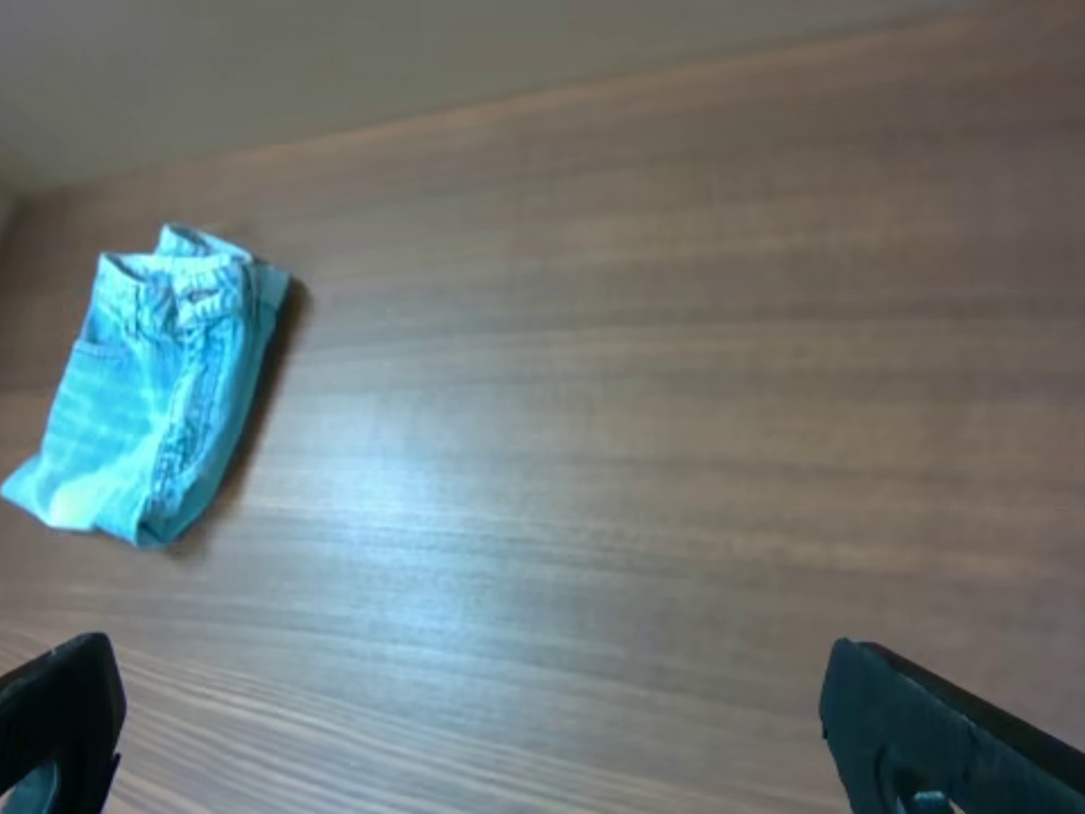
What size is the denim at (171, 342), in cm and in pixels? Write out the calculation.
Actual span ~ 26.6 cm
Edges: (92, 529), (216, 238)
Apparent span = sqrt((216 - 92)**2 + (529 - 238)**2) = 316 px
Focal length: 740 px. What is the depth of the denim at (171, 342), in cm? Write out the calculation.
Depth = focal length * actual span / apparent span = 740 * 26.6 / 316 = 62.3 cm
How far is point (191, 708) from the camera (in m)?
0.534
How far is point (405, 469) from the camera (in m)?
0.537
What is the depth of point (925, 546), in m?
0.386
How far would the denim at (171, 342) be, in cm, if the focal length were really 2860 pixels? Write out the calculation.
Depth = focal length * actual span / apparent span = 2860 * 26.6 / 316 = 240.7 cm
